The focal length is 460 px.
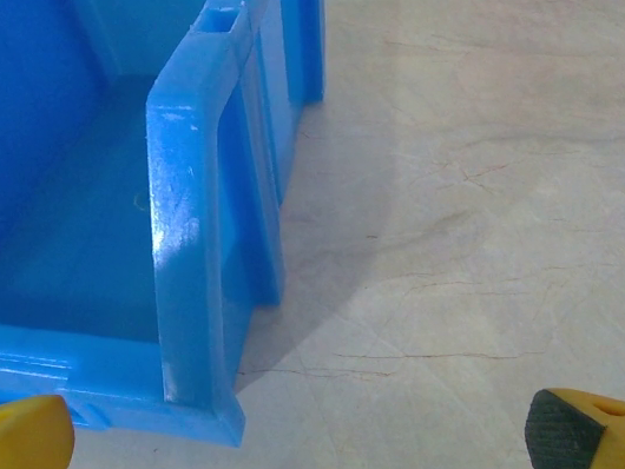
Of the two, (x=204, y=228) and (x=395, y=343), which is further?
(x=395, y=343)

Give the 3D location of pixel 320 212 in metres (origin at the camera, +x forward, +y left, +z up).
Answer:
(0.216, -0.003, 0.010)

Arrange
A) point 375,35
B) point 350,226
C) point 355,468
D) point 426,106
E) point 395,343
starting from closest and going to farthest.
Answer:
point 355,468 < point 395,343 < point 350,226 < point 426,106 < point 375,35

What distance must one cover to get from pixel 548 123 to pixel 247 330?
19.2cm

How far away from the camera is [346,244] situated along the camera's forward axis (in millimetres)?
203

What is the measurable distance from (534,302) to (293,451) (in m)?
0.106

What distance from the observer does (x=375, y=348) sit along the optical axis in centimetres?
17.0

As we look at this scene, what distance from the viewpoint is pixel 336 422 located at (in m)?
0.154

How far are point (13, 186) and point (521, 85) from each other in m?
0.276

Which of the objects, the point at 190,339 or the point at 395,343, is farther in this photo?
the point at 395,343

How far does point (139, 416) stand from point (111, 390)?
1.2 centimetres

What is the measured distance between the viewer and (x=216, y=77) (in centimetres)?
9.1

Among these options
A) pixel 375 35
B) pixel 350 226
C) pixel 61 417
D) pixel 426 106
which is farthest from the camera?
pixel 375 35

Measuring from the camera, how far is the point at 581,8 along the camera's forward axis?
327 mm

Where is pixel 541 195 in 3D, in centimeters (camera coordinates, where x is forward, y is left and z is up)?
(21.6, -10.5, 1.8)

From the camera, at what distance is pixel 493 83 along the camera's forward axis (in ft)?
0.903

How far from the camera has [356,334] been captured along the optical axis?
6.87 inches

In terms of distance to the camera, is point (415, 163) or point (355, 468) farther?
point (415, 163)

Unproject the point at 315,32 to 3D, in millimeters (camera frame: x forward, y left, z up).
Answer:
(238, -1, 103)

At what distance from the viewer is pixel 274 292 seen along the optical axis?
0.576 feet

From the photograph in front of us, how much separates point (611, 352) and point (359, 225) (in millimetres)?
105

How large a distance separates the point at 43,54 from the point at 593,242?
0.275 meters

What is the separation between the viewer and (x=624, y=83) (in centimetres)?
26.8
